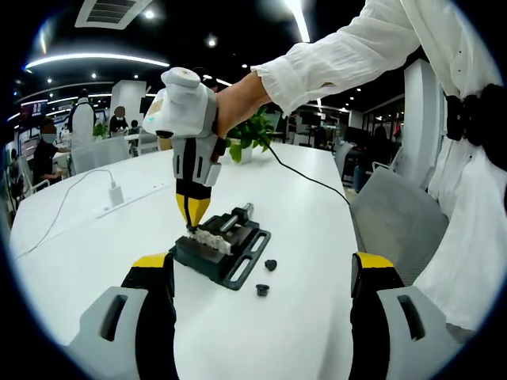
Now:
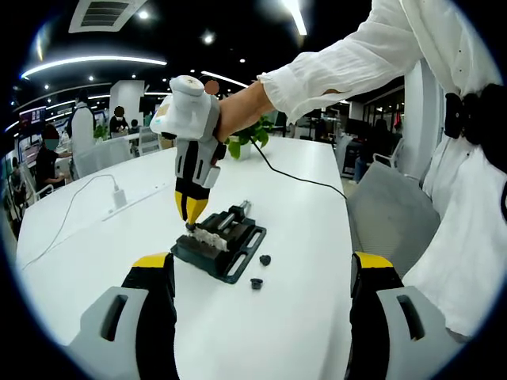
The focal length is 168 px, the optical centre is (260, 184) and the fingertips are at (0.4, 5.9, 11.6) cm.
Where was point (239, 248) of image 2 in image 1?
[243, 252]
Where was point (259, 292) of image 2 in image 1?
[264, 299]
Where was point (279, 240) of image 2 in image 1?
[283, 244]
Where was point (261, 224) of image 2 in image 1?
[264, 227]
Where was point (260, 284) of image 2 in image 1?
[266, 291]
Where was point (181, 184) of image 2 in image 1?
[181, 185]
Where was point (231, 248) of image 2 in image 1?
[235, 252]
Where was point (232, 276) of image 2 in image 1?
[236, 282]
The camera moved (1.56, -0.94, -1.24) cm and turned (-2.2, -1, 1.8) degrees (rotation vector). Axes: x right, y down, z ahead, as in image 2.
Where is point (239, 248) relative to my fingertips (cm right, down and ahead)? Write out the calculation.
Same point in image 1: (243, 252)
Lens distortion: small
Without the rotation = (243, 252) rotated by (2.2, 1, -1.8) degrees = (248, 245)
Disparity in x = 248 - 239 = 9 px, too small to triangulate
Depth by eye ≈ 28.4 cm
Right of the camera ≈ -3.7 cm
Down from the camera ≈ 11.6 cm
From the fingertips = (right, down, depth) - fingertips = (-3.7, 11.6, 28.4) - (0.4, 5.9, 11.6) = (-4.1, 5.7, 16.8) cm
Between the fingers? no
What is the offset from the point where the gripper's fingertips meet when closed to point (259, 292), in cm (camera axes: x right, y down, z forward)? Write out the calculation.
Same point in image 1: (264, 299)
Lens distortion: too large to triangulate
Depth by eye ≈ 20.7 cm
Right of the camera ≈ -0.1 cm
Down from the camera ≈ 15.7 cm
From the fingertips = (right, down, depth) - fingertips = (-0.1, 15.7, 20.7) - (0.4, 5.9, 11.6) = (-0.5, 9.8, 9.1) cm
Between the fingers? no
